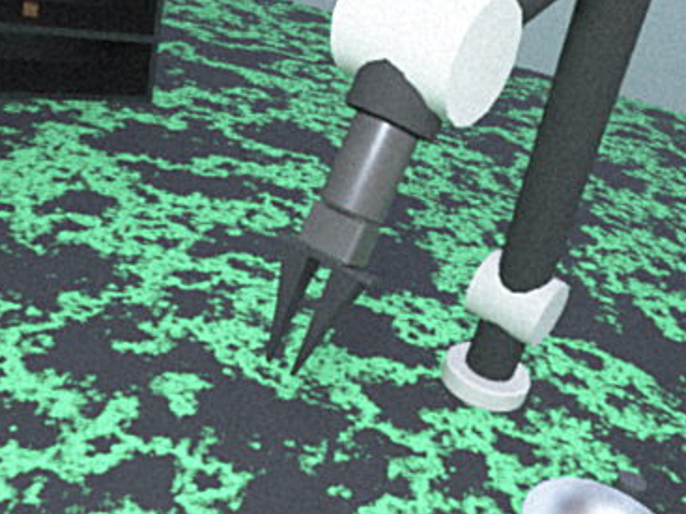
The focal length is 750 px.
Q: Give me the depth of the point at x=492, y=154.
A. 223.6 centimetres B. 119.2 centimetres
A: A
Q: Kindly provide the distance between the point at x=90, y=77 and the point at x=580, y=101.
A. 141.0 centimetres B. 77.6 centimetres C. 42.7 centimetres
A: A
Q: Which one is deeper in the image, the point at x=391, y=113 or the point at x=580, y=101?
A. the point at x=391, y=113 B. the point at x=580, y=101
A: B
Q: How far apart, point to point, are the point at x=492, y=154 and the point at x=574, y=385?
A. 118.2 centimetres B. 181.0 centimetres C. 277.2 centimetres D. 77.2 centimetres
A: A
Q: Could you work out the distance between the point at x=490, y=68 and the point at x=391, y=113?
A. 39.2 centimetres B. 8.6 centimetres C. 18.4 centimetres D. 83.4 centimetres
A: B
